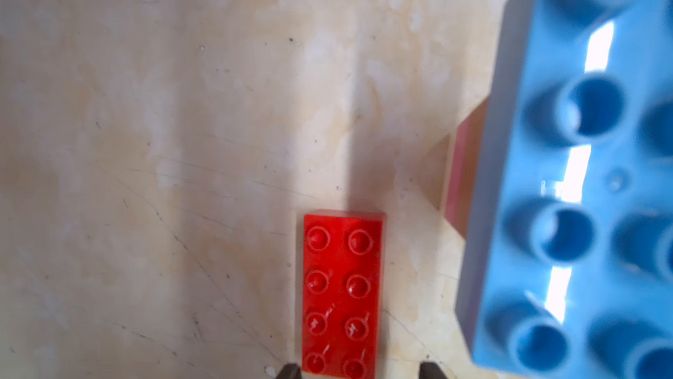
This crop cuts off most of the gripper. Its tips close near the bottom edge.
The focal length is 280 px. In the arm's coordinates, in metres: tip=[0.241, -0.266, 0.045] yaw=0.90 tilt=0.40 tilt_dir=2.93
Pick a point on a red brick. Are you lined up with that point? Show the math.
Red brick: at (338, 297)
Going straight down, the gripper lands at: (366, 348)
Offset right in the image ≈ -0.011 m
Offset up in the image ≈ 0.019 m
Image right, in the arm's axes = (cos(yaw), sin(yaw)) = (cos(0.90), sin(0.90)) = (0.622, 0.783)
Image up, in the arm's axes = (-sin(yaw), cos(yaw)) = (-0.783, 0.622)
Move = offset right × image right + offset up × image up = -0.011 × (0.622, 0.783) + 0.019 × (-0.783, 0.622) = (-0.022, 0.003) m
Goal = tip + move = (0.241, -0.266) + (-0.022, 0.003) = (0.219, -0.263) m
Distance to move = √((-0.022)² + 0.003²) = 0.022 m
Lined up (within 0.02 m)? 0.022 ≥ 0.02, so no
